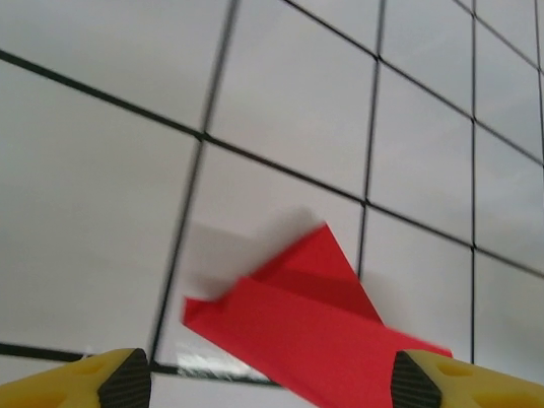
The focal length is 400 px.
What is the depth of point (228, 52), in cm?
19.8
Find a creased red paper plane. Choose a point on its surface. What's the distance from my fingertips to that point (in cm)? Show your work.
Where the fingertips would meet: at (271, 367), depth ~ 9.4 cm
Creased red paper plane: at (299, 320), depth ~ 17.3 cm
Ahead = object depth - fingertip depth = 17.3 - 9.4 = 7.9 cm
Right of the fingertips ~ 1.4 cm
Down from the fingertips ~ 0.8 cm
Total distance = sqrt(ahead**2 + right**2 + down**2) = sqrt(7.9**2 + 1.4**2 + 0.8**2) = 8.1 cm
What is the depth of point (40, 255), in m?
0.141
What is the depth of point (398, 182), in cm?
24.4
